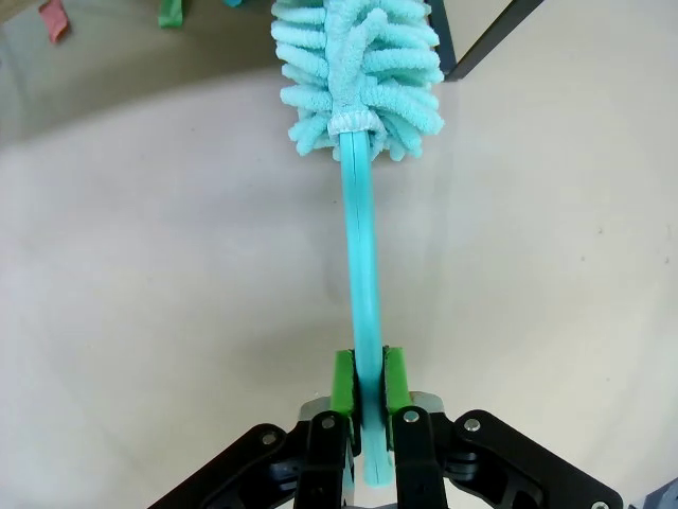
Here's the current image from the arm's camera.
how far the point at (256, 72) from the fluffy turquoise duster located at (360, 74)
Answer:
About 4.7 inches.
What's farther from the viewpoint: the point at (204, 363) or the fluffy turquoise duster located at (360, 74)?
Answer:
The point at (204, 363).
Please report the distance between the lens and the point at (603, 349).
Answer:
About 9.3 inches.
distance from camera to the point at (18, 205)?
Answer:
About 8.3 inches.
